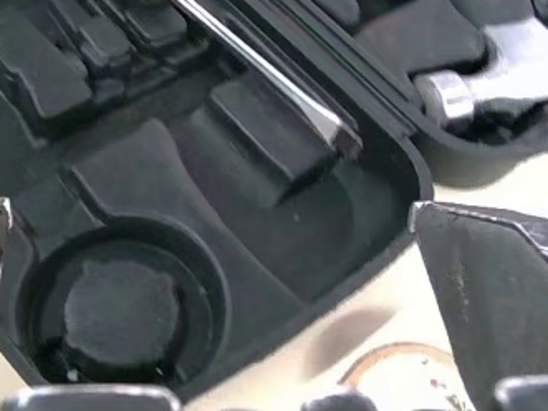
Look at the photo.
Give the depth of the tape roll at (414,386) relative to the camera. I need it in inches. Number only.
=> 7.5
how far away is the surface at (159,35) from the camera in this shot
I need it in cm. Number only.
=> 23.1
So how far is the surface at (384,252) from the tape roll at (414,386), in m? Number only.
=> 0.038
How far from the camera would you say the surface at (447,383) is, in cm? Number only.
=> 19.2
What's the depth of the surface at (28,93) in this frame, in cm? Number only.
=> 21.1
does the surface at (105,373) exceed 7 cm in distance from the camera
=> yes
